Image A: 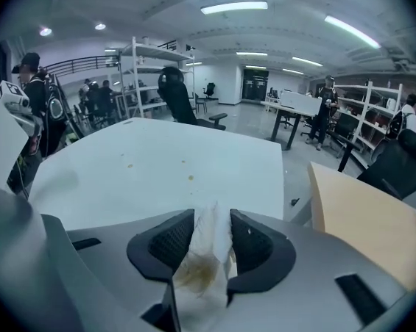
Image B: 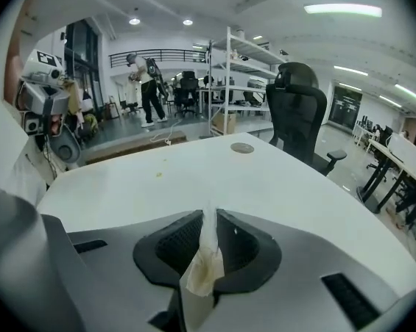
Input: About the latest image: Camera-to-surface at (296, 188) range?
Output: Looks like 152 mm.
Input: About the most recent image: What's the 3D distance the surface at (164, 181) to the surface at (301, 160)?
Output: About 816 mm.
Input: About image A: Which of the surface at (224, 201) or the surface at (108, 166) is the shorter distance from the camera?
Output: The surface at (224, 201) is nearer.
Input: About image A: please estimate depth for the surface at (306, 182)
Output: About 1188 mm from the camera.
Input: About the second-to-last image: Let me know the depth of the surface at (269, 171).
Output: It's roughly 206 mm from the lens.
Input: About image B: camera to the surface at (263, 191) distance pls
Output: Approximately 153 mm.
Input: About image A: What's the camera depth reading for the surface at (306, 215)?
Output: Estimated at 241 mm.
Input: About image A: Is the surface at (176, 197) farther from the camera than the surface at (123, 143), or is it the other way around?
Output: Probably the surface at (123, 143).
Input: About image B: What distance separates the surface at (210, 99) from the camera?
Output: I'd estimate 2004 mm.
